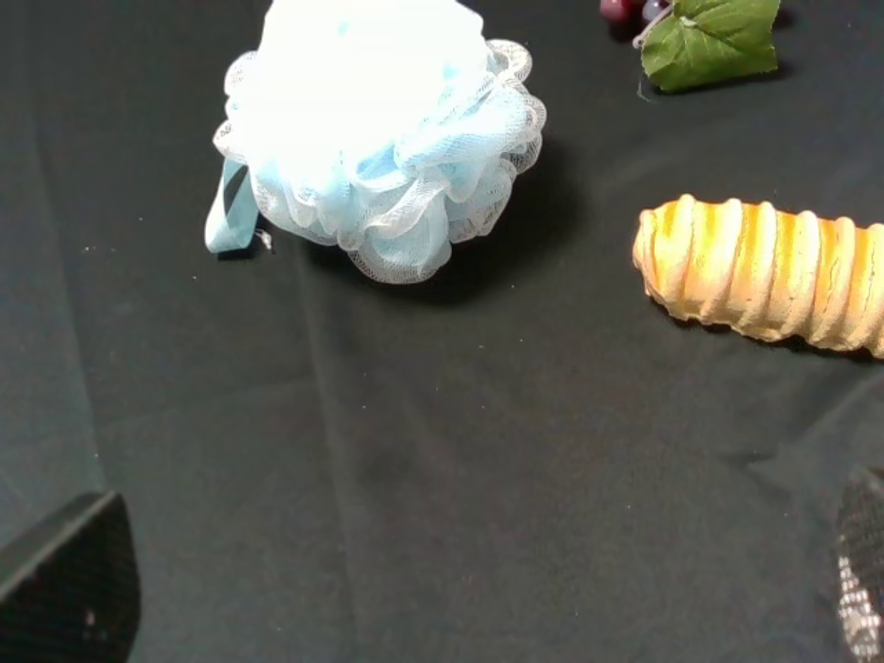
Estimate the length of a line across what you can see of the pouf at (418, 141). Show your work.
Real span ≈ 15.5 cm
Edges: (226, 106), (534, 162)
Apparent span = sqrt((534 - 226)^2 + (162 - 106)^2) = 313 px
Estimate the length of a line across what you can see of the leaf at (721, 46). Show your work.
Real span ≈ 7.3 cm
Edges: (641, 46), (774, 46)
Apparent span = 774 - 641 = 133 px
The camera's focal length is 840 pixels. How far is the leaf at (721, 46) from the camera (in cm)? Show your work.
Distance from the camera = focal length * real span / apparent span = 840 * 7.3 / 133 = 46.1 cm
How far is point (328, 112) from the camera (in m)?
0.364
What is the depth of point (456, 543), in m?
0.363
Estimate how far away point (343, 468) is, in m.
0.381
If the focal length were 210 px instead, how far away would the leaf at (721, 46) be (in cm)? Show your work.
Distance from the camera = focal length * real span / apparent span = 210 * 7.3 / 133 = 11.5 cm
